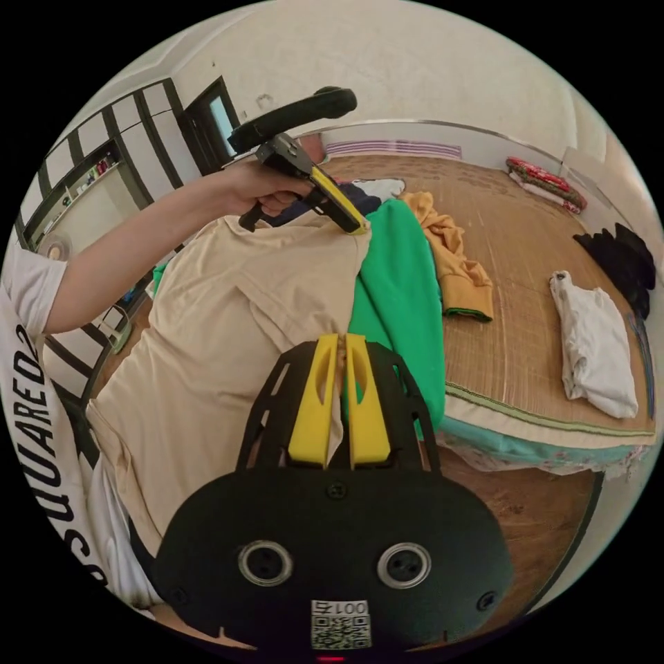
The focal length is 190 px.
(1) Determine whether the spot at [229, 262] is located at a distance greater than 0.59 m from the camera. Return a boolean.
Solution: false
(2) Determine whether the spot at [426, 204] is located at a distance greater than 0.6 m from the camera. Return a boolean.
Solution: false
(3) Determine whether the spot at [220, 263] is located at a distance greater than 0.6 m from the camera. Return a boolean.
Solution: false
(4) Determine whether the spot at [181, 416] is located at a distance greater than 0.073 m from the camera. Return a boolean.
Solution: true
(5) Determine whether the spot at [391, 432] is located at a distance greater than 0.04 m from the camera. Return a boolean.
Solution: true
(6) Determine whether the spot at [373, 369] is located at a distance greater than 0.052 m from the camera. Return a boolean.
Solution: true
